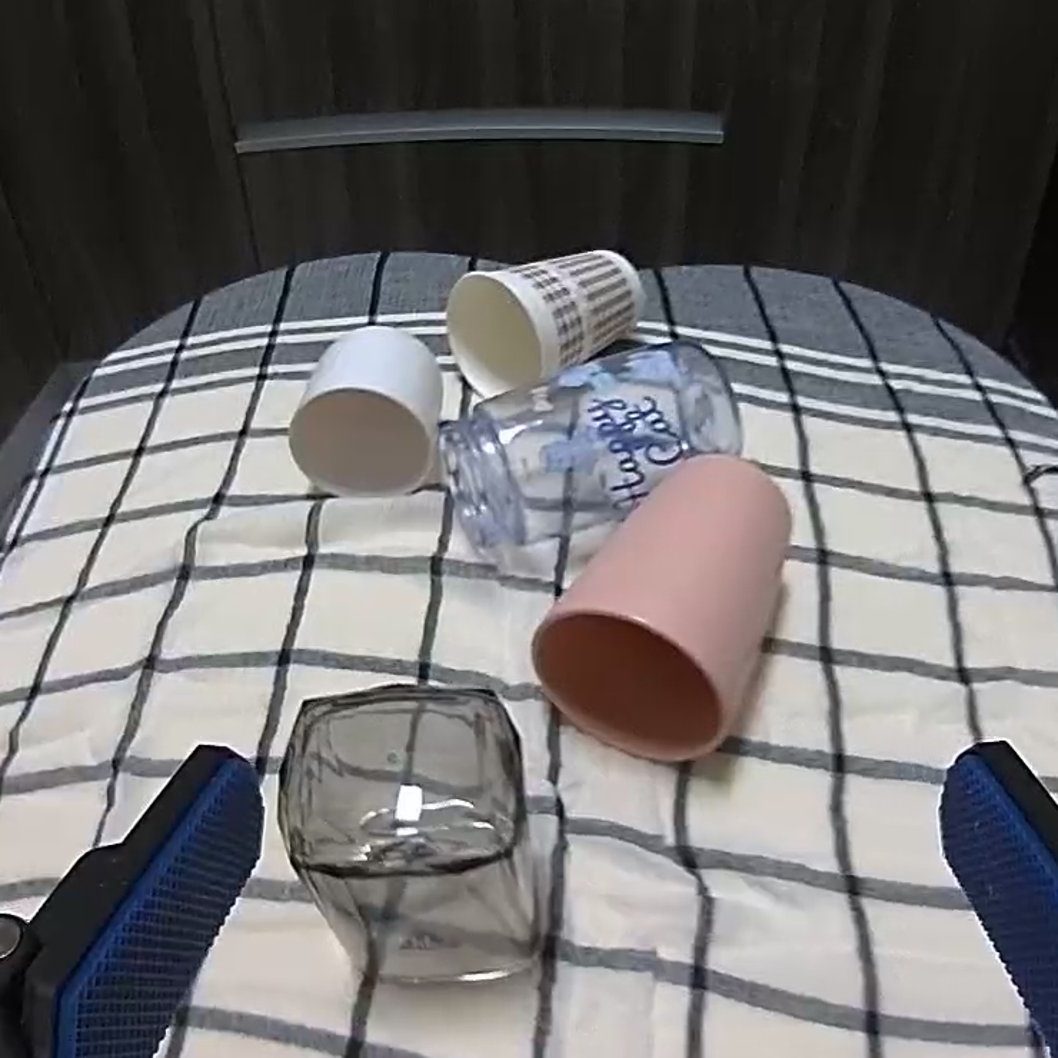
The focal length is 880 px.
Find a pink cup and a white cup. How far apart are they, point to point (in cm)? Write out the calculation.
Pink cup: at (695, 594), depth ~ 28.7 cm
White cup: at (361, 432), depth ~ 38.2 cm
Gap across the image ~ 15.2 cm
Depth gap = 38.2 - 28.7 = 9.5 cm
Distance = sqrt(gap across the image**2 + depth gap**2) = sqrt(15.2**2 + 9.5**2) = 17.9 cm
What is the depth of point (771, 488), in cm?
34.2
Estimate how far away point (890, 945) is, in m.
0.26
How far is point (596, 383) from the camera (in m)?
0.36
